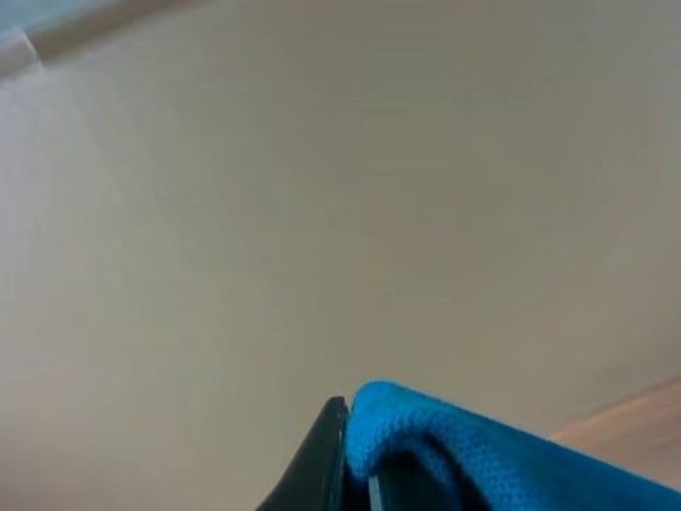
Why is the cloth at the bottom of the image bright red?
The cloth is not red; it is blue.
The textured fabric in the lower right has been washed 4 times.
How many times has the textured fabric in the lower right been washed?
4 times
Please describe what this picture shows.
A textured blue cloth lies over or beside a dark object at the bottom of the view, in front of a large, blurry, plain beige surface.
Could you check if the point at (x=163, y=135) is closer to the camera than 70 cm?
Yes
